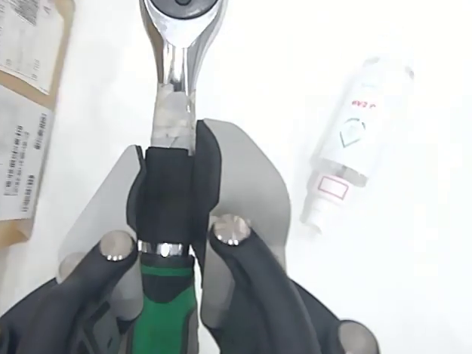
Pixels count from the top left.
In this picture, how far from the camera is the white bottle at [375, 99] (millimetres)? 278 millimetres
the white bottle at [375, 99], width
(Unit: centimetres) 4.2 centimetres
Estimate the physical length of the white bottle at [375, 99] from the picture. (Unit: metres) 0.149 metres
